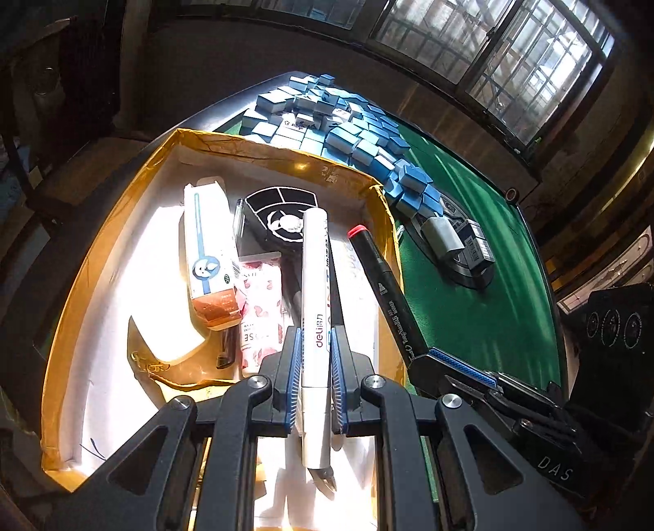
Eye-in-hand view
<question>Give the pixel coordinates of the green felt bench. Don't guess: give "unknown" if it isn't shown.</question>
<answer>(482, 311)</answer>
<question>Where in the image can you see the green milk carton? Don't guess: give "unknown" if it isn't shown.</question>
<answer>unknown</answer>
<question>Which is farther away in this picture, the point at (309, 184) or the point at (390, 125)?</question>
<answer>Comparing the point at (390, 125) and the point at (309, 184), the more distant object is the point at (390, 125).</answer>
